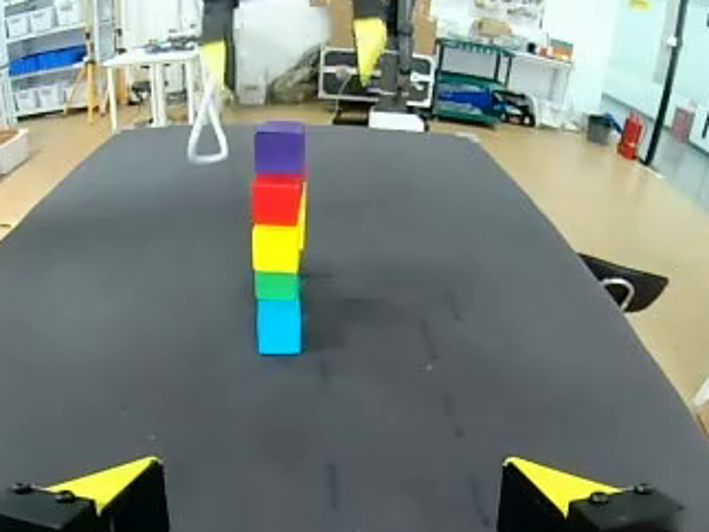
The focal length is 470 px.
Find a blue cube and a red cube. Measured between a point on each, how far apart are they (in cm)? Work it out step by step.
Blue cube: pixel (279, 317), depth ≈ 32.3 cm
Red cube: pixel (279, 187), depth ≈ 28.9 cm
Offset across the image ≈ 8.4 cm
Depth offset = 32.3 − 28.9 = 3.4 cm
Straight-line distance = √(offset across the image² + depth offset²) = √(8.4² + 3.4²) = 9.1 cm
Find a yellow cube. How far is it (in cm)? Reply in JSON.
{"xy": [275, 242], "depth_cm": 30.2}
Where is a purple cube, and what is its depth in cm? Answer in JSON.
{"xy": [279, 143], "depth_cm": 28.2}
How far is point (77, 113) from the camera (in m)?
3.77
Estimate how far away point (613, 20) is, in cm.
403.3
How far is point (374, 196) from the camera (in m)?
0.57
